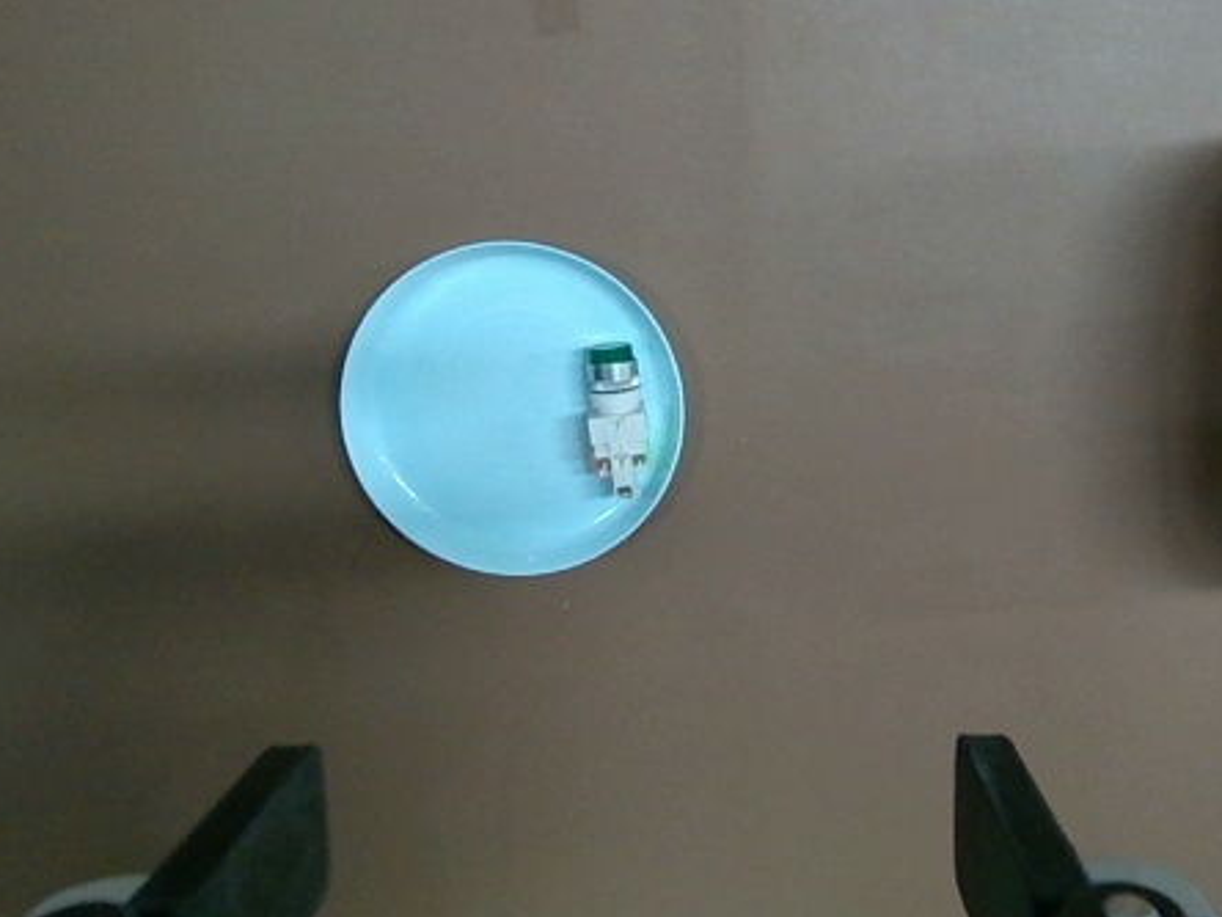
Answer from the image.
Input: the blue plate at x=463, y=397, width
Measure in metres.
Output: 0.185 m
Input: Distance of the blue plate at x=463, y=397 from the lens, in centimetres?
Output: 58.2 cm
